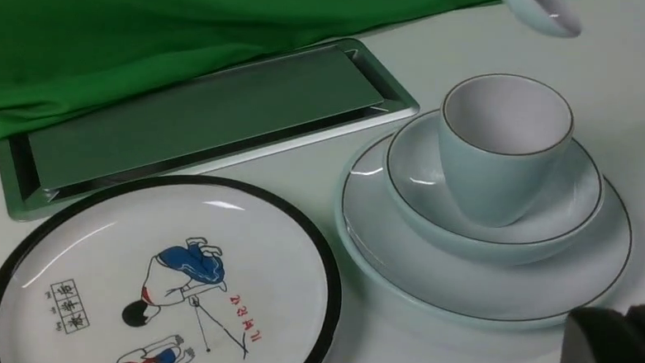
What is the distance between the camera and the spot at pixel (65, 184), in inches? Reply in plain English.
Along the camera's viewing axis, the spot at pixel (65, 184) is 19.5 in out.
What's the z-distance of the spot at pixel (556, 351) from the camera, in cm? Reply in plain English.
The spot at pixel (556, 351) sits 40.8 cm from the camera.
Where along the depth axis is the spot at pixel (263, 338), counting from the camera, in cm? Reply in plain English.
The range from the camera to the spot at pixel (263, 338) is 40.2 cm.
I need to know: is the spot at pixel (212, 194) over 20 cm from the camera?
Yes.
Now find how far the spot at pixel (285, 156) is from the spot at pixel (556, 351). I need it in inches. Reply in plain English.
The distance of the spot at pixel (556, 351) from the spot at pixel (285, 156) is about 8.8 in.
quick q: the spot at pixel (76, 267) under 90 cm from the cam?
Yes.
